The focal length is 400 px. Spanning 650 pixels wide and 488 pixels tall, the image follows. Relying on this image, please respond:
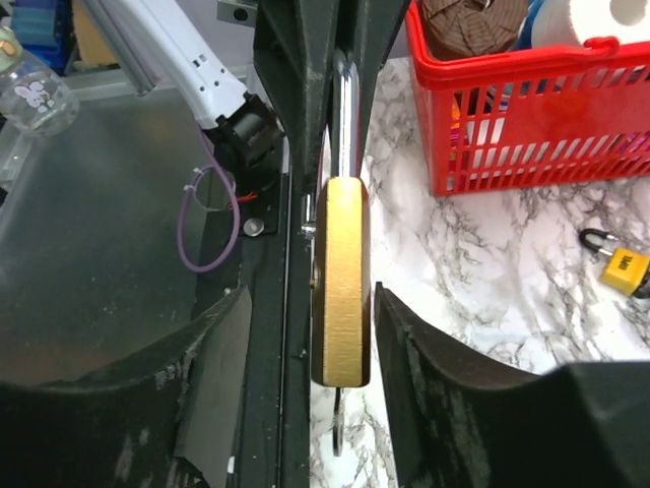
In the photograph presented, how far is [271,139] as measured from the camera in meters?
0.523

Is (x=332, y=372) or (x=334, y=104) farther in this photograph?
(x=334, y=104)

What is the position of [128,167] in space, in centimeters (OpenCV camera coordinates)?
(-34.2, -13.5, 68.0)

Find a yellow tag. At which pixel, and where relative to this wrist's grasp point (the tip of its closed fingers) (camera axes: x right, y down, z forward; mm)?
(621, 266), offset (339, 4, 299)

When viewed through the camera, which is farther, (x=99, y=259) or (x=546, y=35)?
(x=99, y=259)

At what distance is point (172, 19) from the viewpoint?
0.422 m

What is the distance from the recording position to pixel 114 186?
0.663 meters

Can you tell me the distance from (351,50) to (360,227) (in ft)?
0.214

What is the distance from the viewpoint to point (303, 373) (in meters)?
0.472

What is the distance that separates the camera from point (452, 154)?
1.546ft

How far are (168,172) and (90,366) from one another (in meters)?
0.318

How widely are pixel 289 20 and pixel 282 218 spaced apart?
1.429 ft

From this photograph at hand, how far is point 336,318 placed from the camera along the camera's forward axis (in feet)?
0.302

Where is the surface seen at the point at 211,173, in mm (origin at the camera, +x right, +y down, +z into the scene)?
(-187, -117, 642)

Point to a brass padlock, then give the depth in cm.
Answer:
[340, 280], 9.4 cm

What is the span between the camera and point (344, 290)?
0.093 metres

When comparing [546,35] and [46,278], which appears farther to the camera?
[46,278]

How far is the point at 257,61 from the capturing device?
0.168 metres

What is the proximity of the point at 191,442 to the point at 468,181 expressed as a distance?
0.491m

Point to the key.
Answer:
(336, 433)
